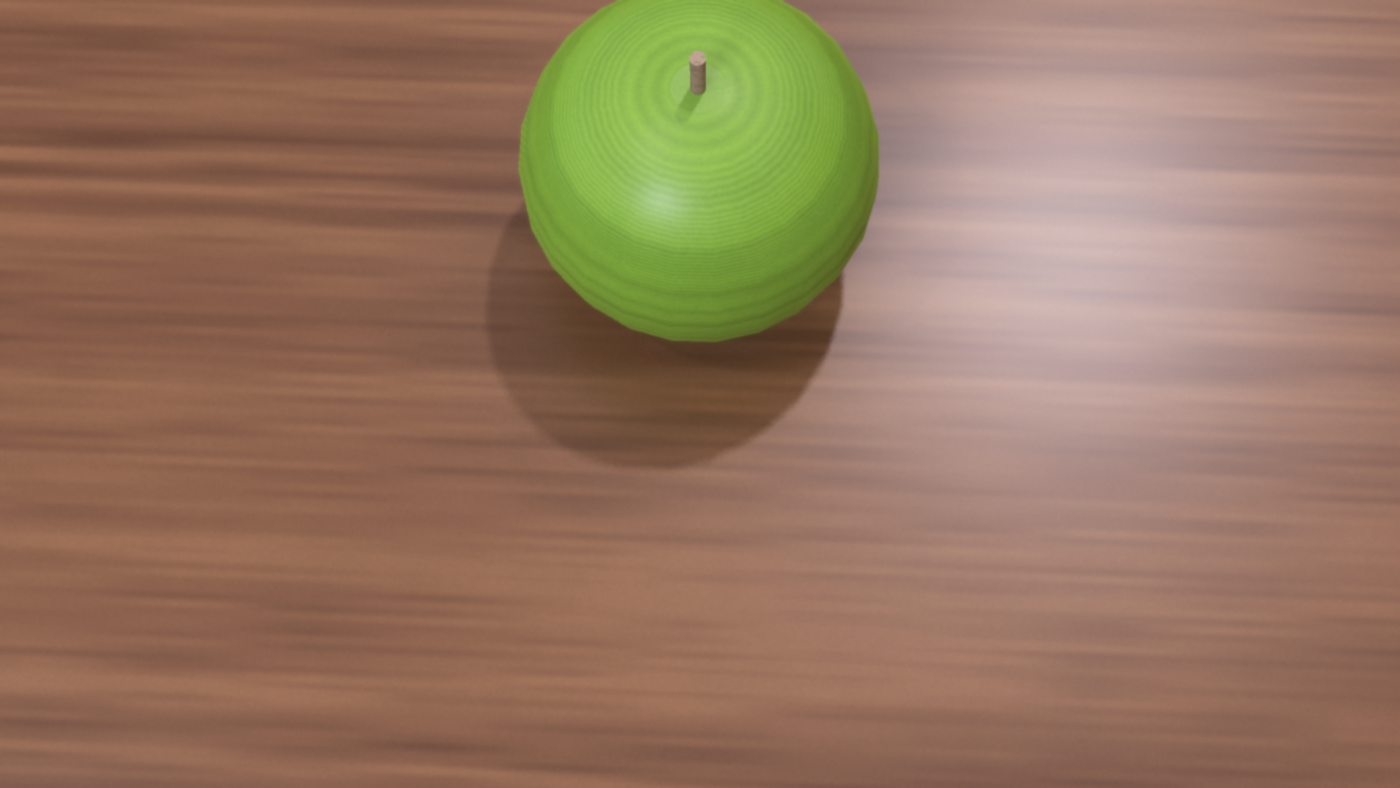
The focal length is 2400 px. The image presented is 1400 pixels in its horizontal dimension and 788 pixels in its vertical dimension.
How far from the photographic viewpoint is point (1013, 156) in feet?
1.426

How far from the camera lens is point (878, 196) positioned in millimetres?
432

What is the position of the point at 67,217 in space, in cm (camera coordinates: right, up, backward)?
(-11.4, 3.2, -43.2)

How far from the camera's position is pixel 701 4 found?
1.271ft

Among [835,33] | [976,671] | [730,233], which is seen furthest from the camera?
[835,33]

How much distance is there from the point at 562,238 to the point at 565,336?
38mm

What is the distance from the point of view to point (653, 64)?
0.380m

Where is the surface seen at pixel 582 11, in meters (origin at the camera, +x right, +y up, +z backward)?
(-0.022, 0.071, -0.445)

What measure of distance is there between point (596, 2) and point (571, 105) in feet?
0.220

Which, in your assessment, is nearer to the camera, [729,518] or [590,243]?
[590,243]

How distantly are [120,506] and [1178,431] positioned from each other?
0.183 metres

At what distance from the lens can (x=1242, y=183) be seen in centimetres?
43.3

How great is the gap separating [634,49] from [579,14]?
66 millimetres

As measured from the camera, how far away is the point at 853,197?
38.9cm

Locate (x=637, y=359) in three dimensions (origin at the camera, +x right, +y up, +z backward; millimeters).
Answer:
(-11, 6, -423)

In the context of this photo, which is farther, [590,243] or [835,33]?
[835,33]

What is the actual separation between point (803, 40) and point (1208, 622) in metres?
0.120

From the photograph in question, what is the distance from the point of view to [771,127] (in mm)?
378

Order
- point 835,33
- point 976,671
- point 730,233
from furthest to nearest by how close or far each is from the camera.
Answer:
point 835,33, point 976,671, point 730,233

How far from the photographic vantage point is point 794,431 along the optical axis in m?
0.418

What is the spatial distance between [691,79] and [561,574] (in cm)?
9.0

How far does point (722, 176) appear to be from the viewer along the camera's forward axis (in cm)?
37.6
